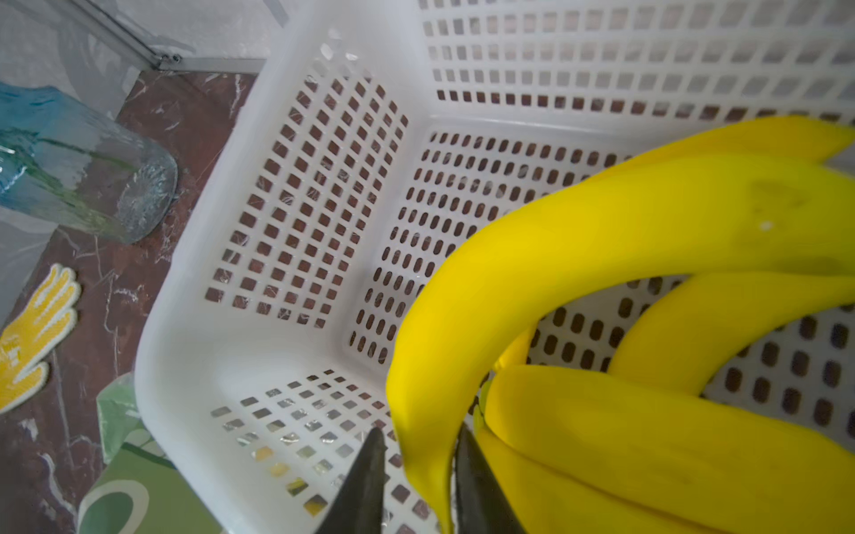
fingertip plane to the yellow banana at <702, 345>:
3.6 cm
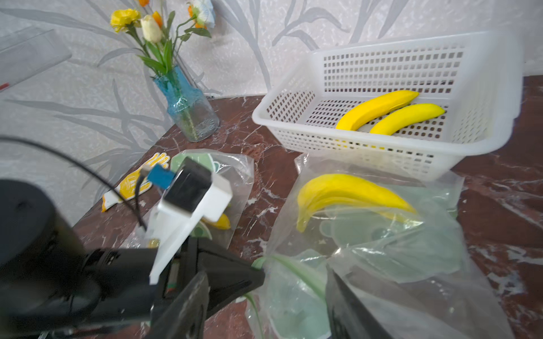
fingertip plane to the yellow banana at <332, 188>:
17.0 cm
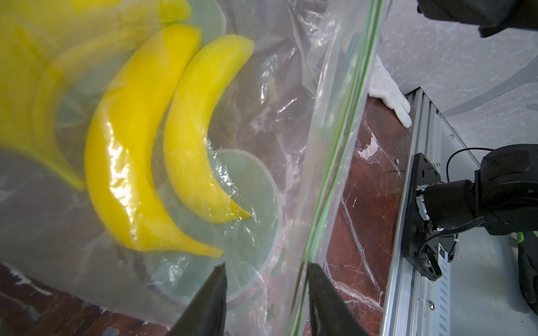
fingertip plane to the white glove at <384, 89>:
31.4 cm
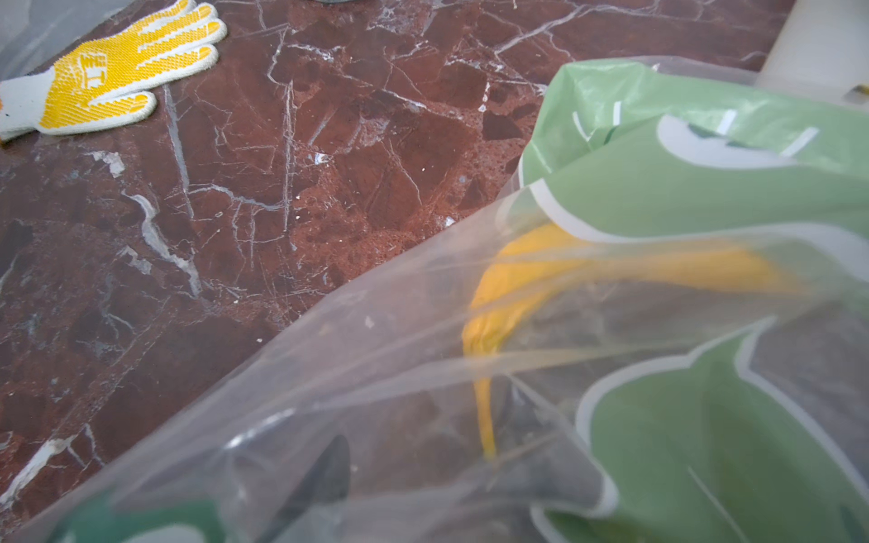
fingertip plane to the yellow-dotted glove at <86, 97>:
25.6 cm
